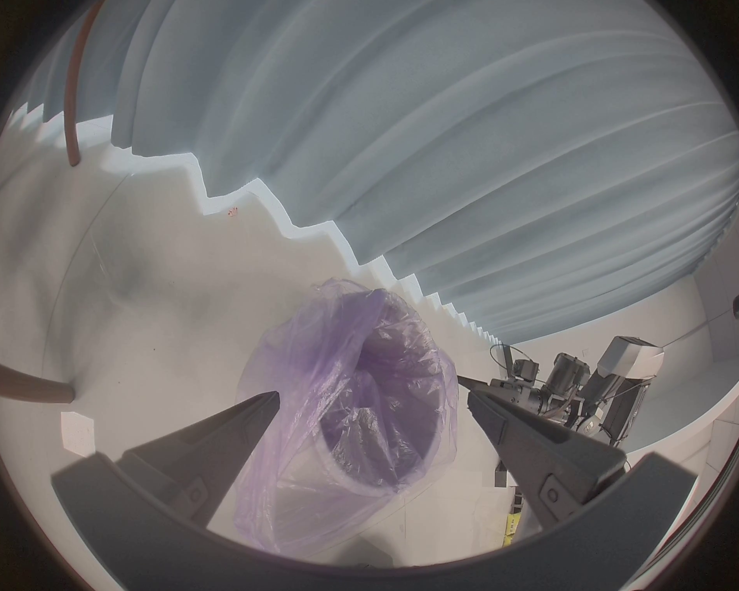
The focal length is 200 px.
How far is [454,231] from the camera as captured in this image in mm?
516

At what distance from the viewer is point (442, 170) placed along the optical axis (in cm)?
36.5

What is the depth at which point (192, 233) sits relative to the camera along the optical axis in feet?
0.941

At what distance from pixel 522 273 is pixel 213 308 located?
3.172 feet

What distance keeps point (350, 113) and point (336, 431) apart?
440 millimetres

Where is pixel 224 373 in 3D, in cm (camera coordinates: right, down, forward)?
(-23.6, 12.7, 27.1)

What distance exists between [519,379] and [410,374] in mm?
184

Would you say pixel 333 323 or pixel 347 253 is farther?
pixel 347 253

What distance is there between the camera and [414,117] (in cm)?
24.0

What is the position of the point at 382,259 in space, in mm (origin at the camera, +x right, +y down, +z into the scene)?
(45, -125, 689)

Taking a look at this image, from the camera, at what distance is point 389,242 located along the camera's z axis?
1.634 feet

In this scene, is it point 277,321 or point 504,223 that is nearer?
point 277,321

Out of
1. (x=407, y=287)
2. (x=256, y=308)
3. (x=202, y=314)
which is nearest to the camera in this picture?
(x=202, y=314)

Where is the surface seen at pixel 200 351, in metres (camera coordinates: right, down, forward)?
(-0.268, 0.089, 0.254)

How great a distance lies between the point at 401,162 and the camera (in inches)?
15.51

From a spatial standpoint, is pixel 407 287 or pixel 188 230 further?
pixel 407 287

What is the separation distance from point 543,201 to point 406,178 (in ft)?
1.143

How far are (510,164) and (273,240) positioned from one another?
51.9 centimetres

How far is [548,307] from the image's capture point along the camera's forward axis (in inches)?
41.10

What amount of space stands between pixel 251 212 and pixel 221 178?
0.112 m

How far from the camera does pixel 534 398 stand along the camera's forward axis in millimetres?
240

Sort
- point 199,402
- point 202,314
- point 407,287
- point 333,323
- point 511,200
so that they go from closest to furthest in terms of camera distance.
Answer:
1. point 333,323
2. point 199,402
3. point 202,314
4. point 511,200
5. point 407,287

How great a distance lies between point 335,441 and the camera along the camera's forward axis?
0.141 meters
